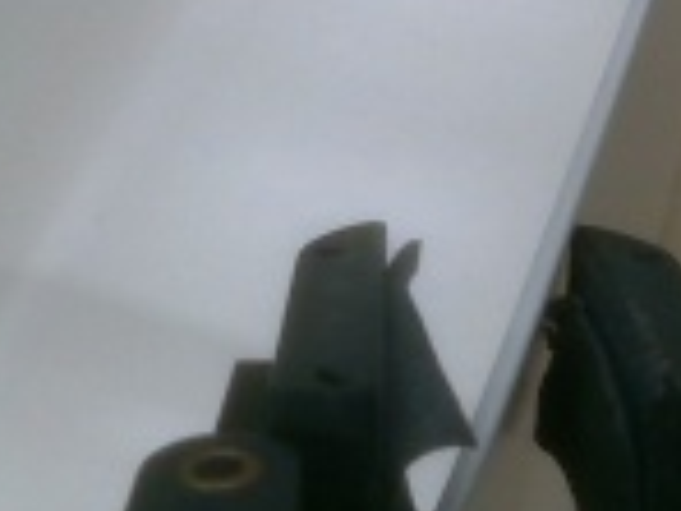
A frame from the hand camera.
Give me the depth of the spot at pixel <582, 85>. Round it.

28 cm

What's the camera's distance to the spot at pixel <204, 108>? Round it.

30 cm

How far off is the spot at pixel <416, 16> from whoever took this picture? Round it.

30 cm

